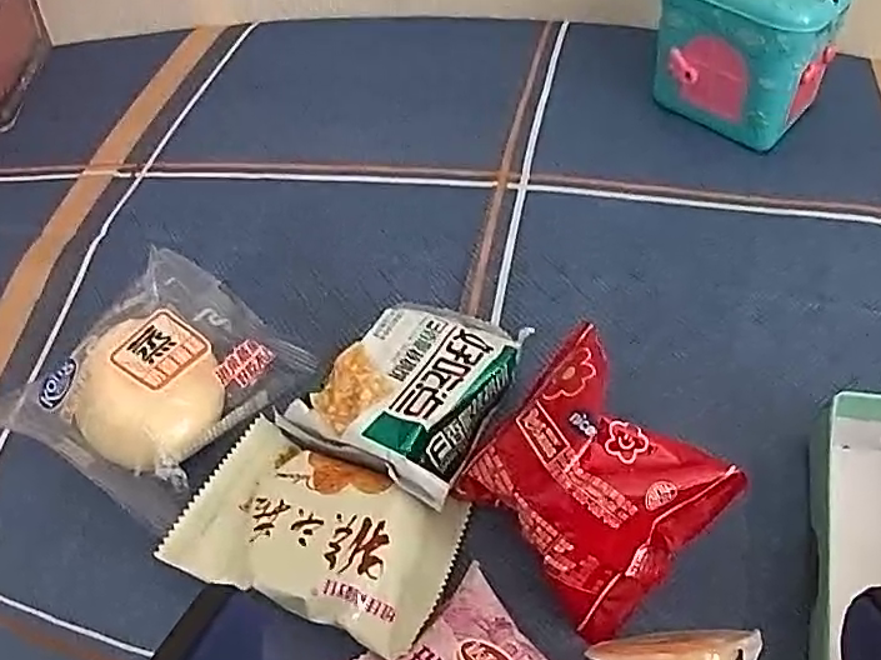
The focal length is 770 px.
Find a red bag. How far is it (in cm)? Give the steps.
Location: (601, 488)
Edge pixels: (515, 411), (671, 564)
Size in the image = √((671 − 515)² + (564 − 411)²) = 219 px
Real size ≈ 6.6 cm
Depth = focal length × real size / size in the image = 770 × 6.6 / 219 = 23.2 cm
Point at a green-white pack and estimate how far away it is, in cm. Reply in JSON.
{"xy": [426, 388], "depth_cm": 24.5}
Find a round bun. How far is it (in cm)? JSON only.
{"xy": [151, 375], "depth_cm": 22.8}
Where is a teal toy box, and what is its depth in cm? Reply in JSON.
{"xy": [745, 38], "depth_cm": 30.7}
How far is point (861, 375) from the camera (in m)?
0.278
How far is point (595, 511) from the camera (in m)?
0.210
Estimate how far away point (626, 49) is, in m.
0.404
